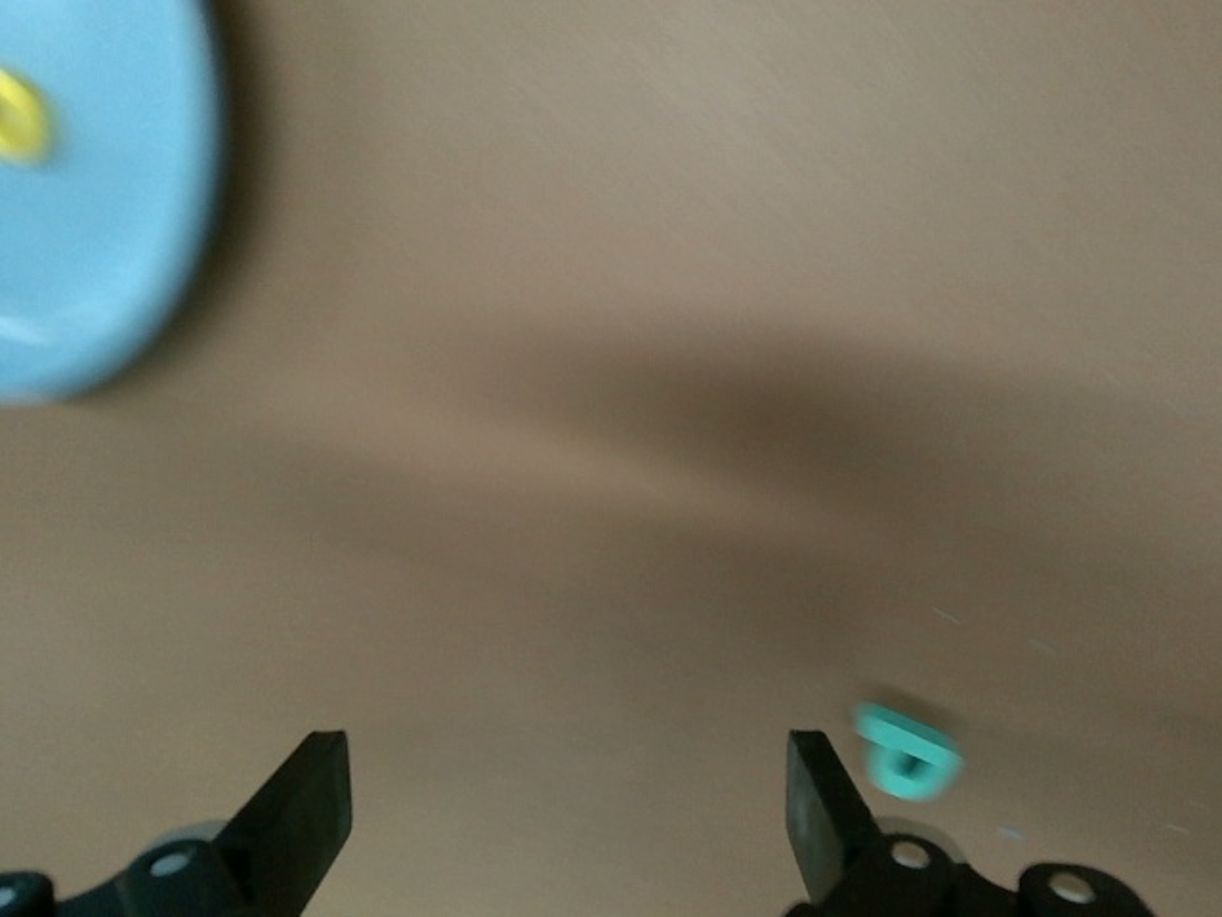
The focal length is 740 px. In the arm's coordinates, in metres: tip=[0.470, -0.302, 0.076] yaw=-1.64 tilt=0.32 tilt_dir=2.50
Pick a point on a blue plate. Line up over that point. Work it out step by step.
Blue plate: pixel (104, 220)
Where the gripper would land: (630, 566)
Gap right in the image ~ -0.162 m
Gap up in the image ~ 0.110 m
Image right, in the arm's axes = (cos(yaw), sin(yaw)) = (cos(-1.64), sin(-1.64)) = (-0.069, -0.998)
Image up, in the arm's axes = (-sin(yaw), cos(yaw)) = (0.998, -0.069)
Move = gap right * image right + gap up * image up = -0.162 * (-0.069, -0.998) + 0.110 * (0.998, -0.069) = (0.121, 0.154) m
New position = tip + move = (0.470, -0.302) + (0.121, 0.154) = (0.591, -0.148) m
Length of the move = sqrt(0.121**2 + 0.154**2) = 0.196 m
Lined up to begin with (within 0.02 m)? 0.196 >= 0.02, so no
